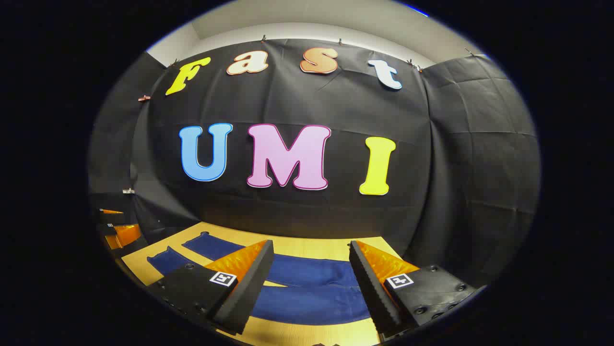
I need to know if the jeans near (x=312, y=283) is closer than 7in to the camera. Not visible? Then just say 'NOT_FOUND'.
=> no
